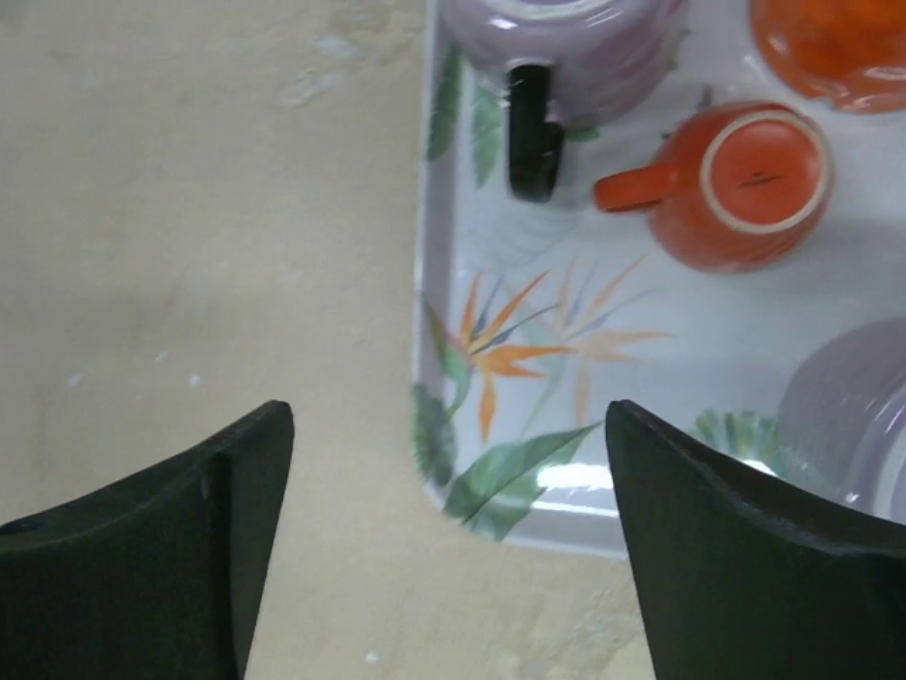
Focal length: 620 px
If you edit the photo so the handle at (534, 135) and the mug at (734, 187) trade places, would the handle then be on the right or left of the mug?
Right.
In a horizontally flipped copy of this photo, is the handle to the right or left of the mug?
Right.
